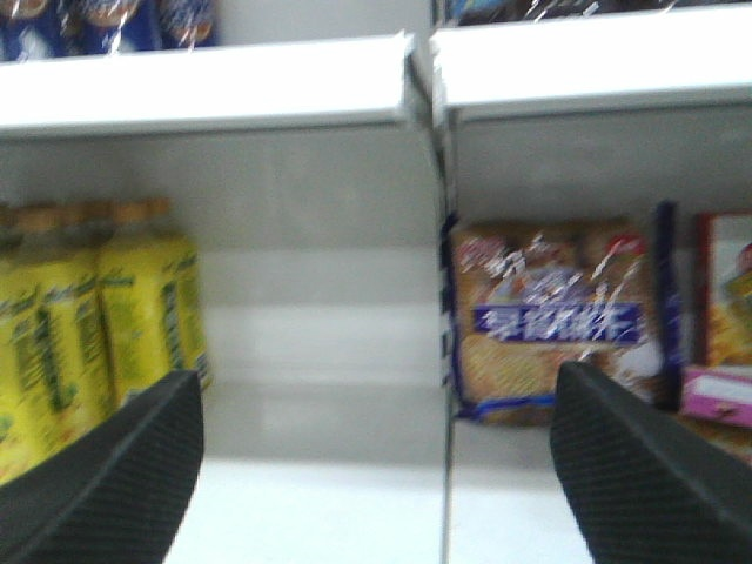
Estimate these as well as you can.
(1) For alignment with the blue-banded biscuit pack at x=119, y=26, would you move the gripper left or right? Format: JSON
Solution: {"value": "left"}
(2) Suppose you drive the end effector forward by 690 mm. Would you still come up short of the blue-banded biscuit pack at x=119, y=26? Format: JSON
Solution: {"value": false}
